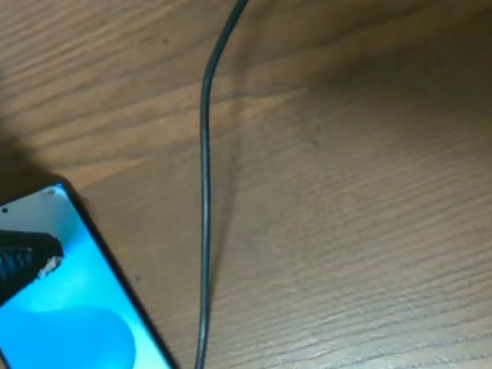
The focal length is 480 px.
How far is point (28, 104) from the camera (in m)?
0.309
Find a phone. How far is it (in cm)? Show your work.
Location: (71, 331)
Edges: (2, 358), (128, 287)
Size in pixels = √((128 - 2)² + (358 - 287)²) = 145 px
Real size ≈ 8.8 cm
Depth = focal length × real size / size in pixels = 480 × 8.8 / 145 = 29.1 cm
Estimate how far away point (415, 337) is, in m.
0.255
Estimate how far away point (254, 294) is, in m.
0.276
